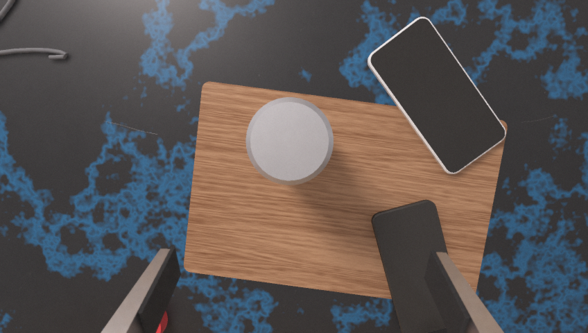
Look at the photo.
does the can near column 289, row 141 sit closer to the lens than point column 109, row 80 does
(yes/no)
Yes.
Tell me how far into the scene point column 282, row 332 sits, measured from the camera.
Approximately 38.3 cm.
Tell me how far into the scene point column 533, row 75 sits, measured from the camera.
Approximately 35.2 cm.
Need depth of point column 54, row 27 from the camera.
Approximately 35.5 cm.
